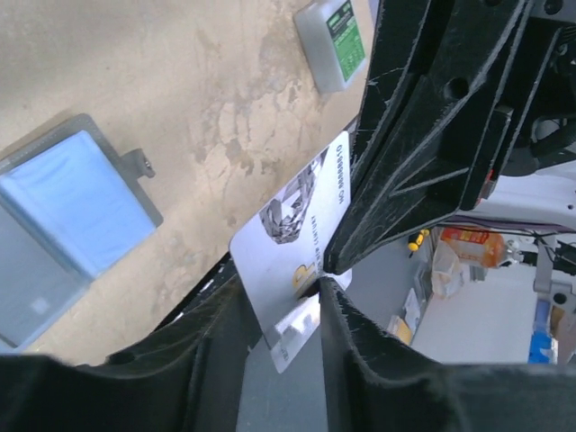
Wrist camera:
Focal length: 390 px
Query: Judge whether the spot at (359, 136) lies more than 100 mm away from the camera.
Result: yep
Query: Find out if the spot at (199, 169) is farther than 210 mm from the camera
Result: yep
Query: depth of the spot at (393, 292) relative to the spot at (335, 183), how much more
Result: approx. 671 mm
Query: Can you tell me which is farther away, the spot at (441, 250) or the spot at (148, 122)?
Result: the spot at (441, 250)
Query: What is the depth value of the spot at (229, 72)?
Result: approx. 403 mm
